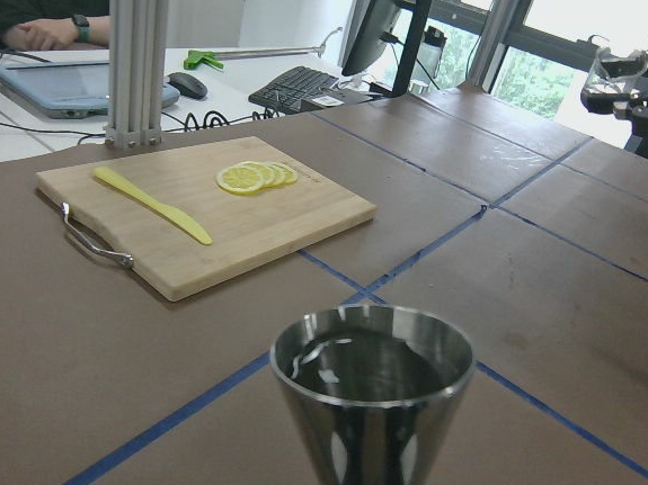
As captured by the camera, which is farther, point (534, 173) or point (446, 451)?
point (534, 173)

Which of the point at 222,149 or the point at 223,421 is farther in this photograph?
the point at 222,149

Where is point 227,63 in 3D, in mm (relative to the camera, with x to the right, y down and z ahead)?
(-286, -530, 1561)

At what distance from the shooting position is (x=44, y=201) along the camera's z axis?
55.5cm

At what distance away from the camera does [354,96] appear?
137.4 cm

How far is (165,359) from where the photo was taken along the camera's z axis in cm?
41.3

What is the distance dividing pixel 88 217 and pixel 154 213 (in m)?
0.064

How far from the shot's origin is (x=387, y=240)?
2.202 ft

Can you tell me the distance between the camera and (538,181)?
3.395 ft

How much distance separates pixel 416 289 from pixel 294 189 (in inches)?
8.36

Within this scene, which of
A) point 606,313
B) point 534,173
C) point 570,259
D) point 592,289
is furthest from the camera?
point 534,173

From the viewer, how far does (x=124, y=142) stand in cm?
68.4

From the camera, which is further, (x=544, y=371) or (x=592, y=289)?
(x=592, y=289)

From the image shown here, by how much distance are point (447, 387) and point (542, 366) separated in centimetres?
42.6

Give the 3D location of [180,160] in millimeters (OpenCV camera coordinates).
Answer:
(-183, -105, 674)

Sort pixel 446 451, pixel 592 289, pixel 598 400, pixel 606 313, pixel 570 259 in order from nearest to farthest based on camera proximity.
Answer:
pixel 446 451, pixel 598 400, pixel 606 313, pixel 592 289, pixel 570 259

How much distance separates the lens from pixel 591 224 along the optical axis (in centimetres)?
90.6

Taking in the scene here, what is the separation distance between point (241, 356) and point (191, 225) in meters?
0.172

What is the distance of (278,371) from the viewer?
0.154 metres

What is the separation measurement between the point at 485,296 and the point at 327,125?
51.5cm

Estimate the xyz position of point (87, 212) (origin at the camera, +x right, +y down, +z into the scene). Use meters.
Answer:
(-0.237, -0.030, 0.529)

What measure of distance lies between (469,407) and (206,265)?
27.1 centimetres

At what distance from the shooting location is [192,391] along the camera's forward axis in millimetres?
394
